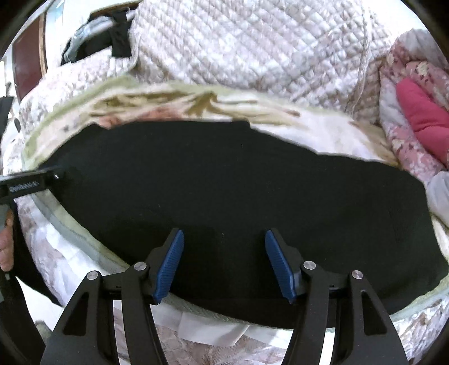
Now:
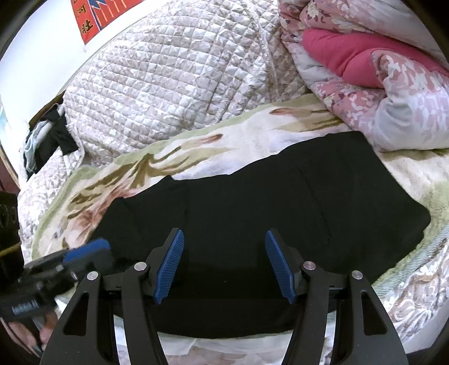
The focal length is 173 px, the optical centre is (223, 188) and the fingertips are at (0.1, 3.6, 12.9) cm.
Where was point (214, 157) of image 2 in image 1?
[296, 129]
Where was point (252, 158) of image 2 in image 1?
[333, 151]
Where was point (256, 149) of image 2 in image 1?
[336, 145]
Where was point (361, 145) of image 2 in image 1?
[422, 192]
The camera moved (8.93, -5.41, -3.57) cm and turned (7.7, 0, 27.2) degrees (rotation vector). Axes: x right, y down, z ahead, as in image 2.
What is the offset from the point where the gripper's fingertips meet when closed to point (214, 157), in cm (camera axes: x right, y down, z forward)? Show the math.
Same point in image 1: (296, 129)
Lens distortion: too large to triangulate
Estimated depth ≈ 30.4 cm
Right of the camera = (x - centre x) * depth / focal length = (214 - 223) * 30.4 / 173 = -1.6 cm
Down from the camera = (y - centre y) * depth / focal length = (157 - 188) * 30.4 / 173 = -5.4 cm
From the fingertips = (right, down, depth) - fingertips = (-1.6, -5.4, 30.4) - (0.1, 3.6, 12.9) = (-1.7, -9.0, 17.5) cm
Between the fingers? no
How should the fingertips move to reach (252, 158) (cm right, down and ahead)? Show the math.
Same point in image 1: (333, 151)
Lens distortion: too large to triangulate
Estimated depth ≈ 27.8 cm
Right of the camera = (x - centre x) * depth / focal length = (252 - 223) * 27.8 / 173 = 4.7 cm
Down from the camera = (y - centre y) * depth / focal length = (158 - 188) * 27.8 / 173 = -4.8 cm
From the fingertips = (right, down, depth) - fingertips = (4.7, -4.8, 27.8) - (0.1, 3.6, 12.9) = (4.6, -8.4, 14.9) cm
Between the fingers? no
